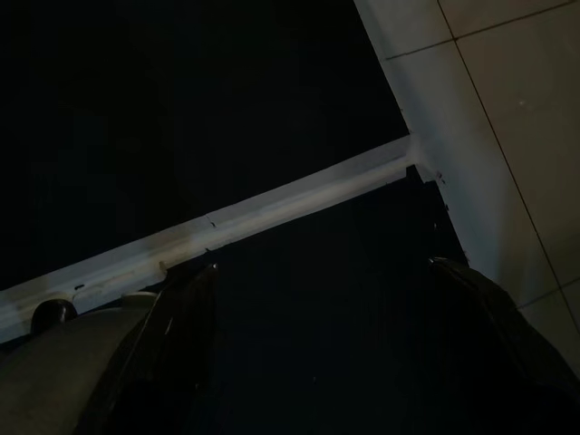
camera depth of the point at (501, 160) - 774 millimetres.
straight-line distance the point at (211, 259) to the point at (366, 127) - 348 millimetres.
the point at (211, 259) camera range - 582 millimetres.
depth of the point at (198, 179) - 593 millimetres.
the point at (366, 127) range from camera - 647 millimetres.
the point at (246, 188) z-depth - 599 millimetres.
